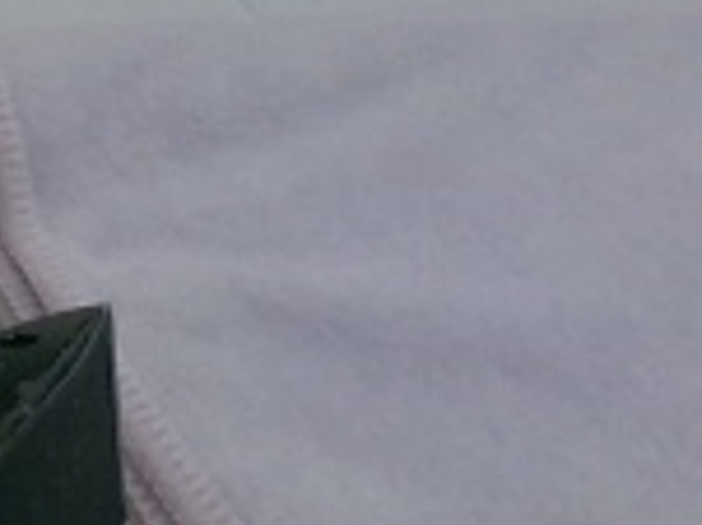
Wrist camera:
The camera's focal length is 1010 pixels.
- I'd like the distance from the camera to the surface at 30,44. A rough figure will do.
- 19 cm.
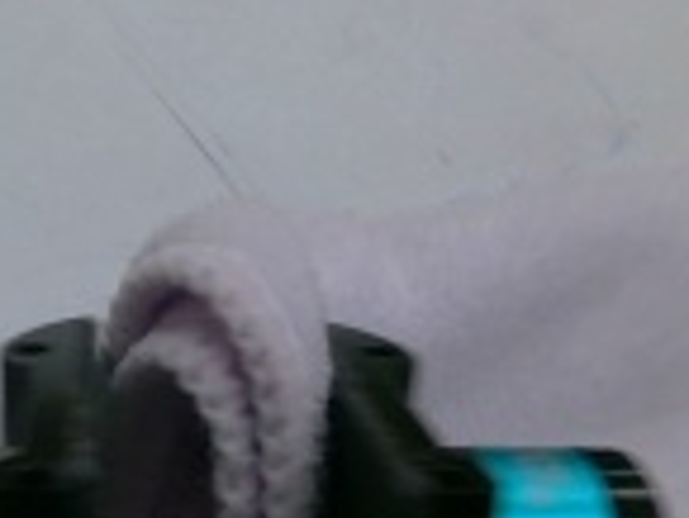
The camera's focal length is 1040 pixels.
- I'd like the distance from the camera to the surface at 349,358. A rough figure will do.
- 10 cm.
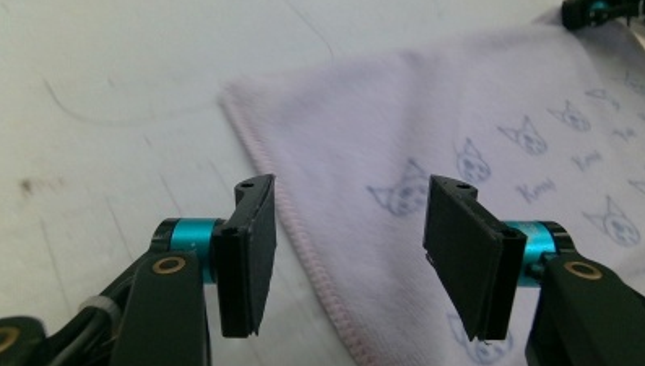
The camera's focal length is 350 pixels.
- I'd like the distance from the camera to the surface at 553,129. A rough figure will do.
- 23 cm.
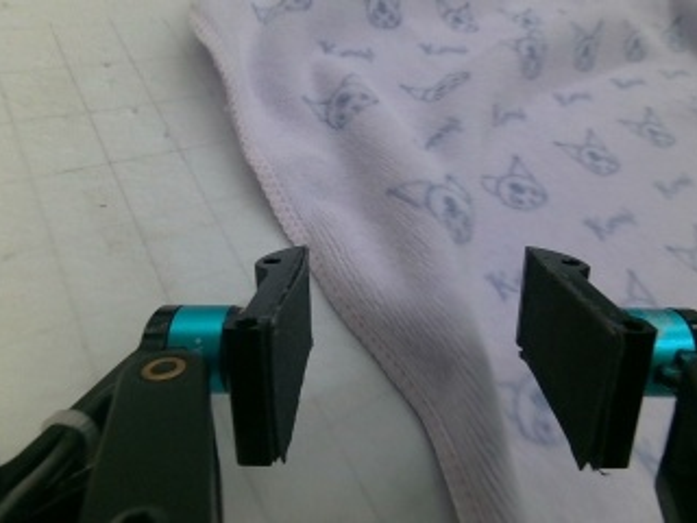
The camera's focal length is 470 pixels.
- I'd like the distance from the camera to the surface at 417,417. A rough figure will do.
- 11 cm.
